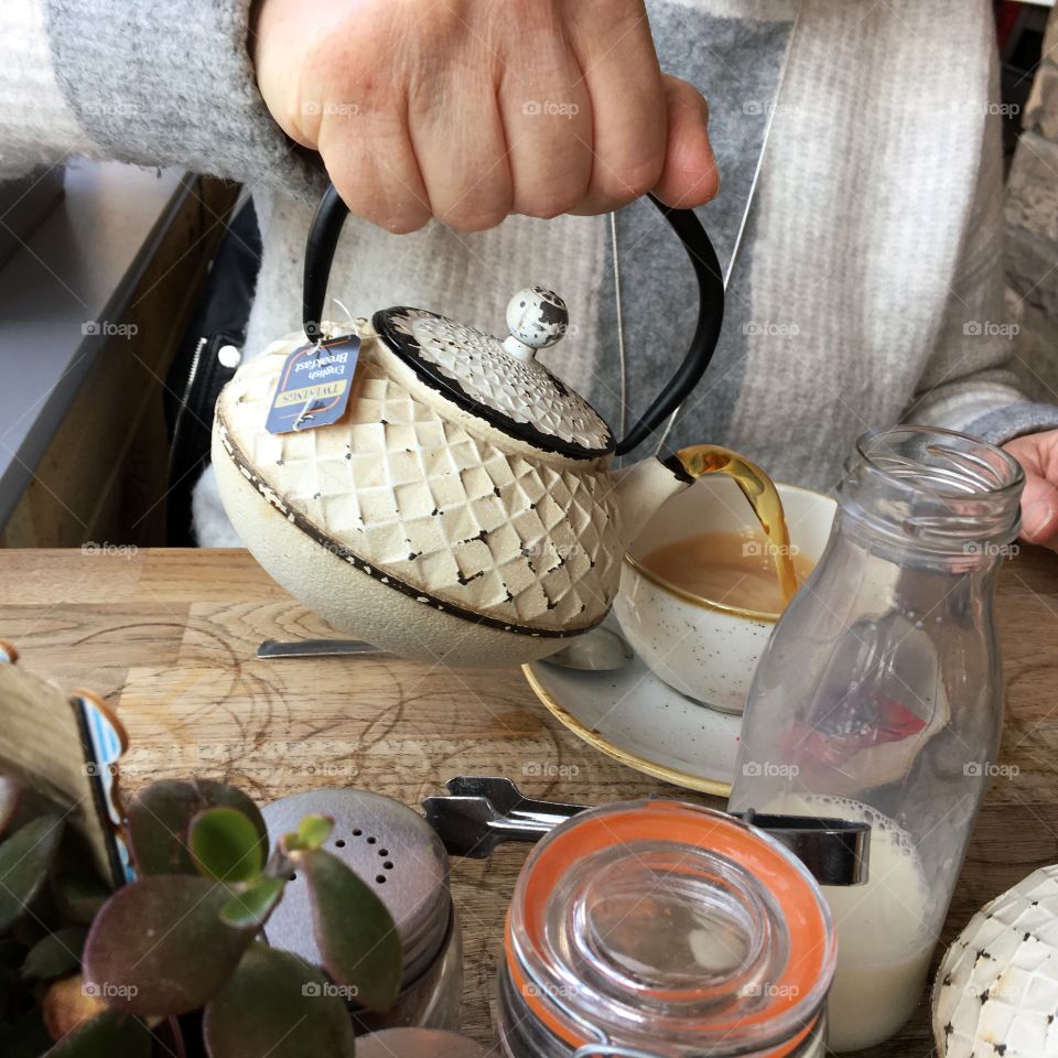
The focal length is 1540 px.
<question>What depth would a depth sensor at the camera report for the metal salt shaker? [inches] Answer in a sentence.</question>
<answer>The camera is 13.5 inches from the metal salt shaker.</answer>
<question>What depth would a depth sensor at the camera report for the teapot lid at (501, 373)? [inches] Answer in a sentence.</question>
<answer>The camera is 18.0 inches from the teapot lid at (501, 373).</answer>
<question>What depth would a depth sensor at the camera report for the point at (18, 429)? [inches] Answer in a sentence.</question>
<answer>The camera is 25.5 inches from the point at (18, 429).</answer>
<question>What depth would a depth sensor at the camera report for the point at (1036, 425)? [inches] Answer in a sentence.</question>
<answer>The camera is 27.0 inches from the point at (1036, 425).</answer>
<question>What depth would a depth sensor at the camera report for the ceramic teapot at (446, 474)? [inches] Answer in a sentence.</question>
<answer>The camera is 17.1 inches from the ceramic teapot at (446, 474).</answer>
